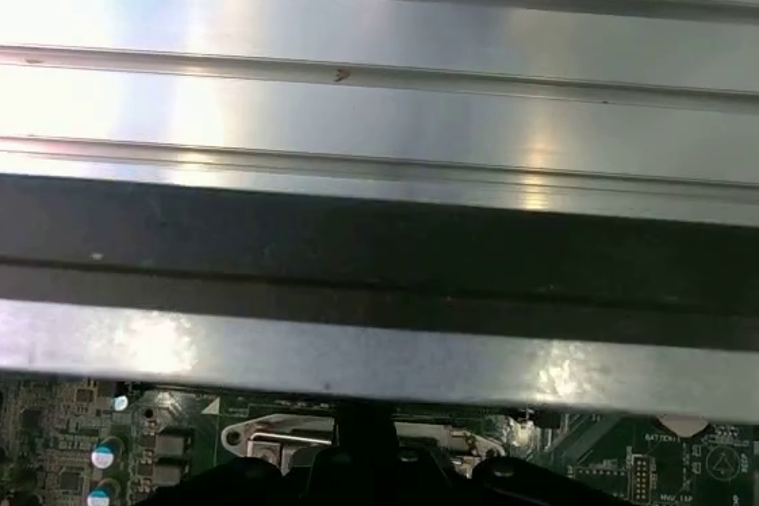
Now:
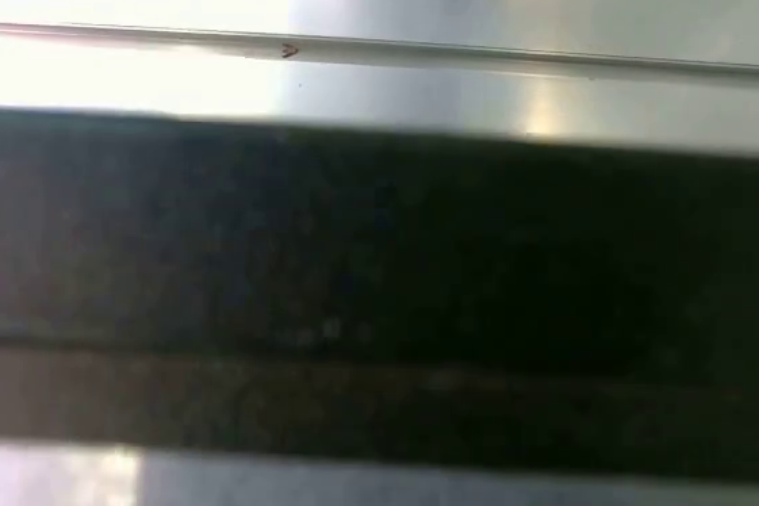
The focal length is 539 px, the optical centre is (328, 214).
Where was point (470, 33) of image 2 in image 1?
[500, 61]
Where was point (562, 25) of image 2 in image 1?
[580, 54]
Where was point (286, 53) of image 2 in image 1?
[338, 77]
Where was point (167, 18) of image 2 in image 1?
[236, 47]
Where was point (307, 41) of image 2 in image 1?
[358, 68]
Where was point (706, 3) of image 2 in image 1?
[706, 36]
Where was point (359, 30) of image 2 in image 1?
[403, 58]
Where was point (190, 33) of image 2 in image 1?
[256, 60]
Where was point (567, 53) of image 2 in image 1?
[584, 79]
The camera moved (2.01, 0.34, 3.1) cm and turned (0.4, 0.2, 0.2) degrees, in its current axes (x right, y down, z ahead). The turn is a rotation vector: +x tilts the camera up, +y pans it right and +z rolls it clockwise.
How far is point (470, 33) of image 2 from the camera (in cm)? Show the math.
Match in image 1: (500, 61)
Lens distortion: small
Without the rotation = (500, 61) rotated by (-0.4, -0.2, -0.2) degrees = (497, 65)
Shift in y = 65 - 33 = 32 px
Pixels from centre = 65 - 214 = -149 px
Depth = (focal length × move down - pixels from centre × move ahead) / shift = (539 × 0.34 - (-149) × 3.1) / 32 = (183.26 - (-461.9)) / 32 = 645.16 / 32 = 20.2 cm
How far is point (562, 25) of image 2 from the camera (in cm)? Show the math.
Match in image 1: (580, 54)
Lens distortion: small
Without the rotation = (580, 54) rotated by (-0.4, -0.2, -0.2) degrees = (577, 57)
Shift in y = 57 - 25 = 32 px
Pixels from centre = 57 - 214 = -157 px
Depth = (focal length × move down - pixels from centre × move ahead) / shift = (539 × 0.34 - (-157) × 3.1) / 32 = (183.26 - (-486.7)) / 32 = 669.96 / 32 = 20.9 cm
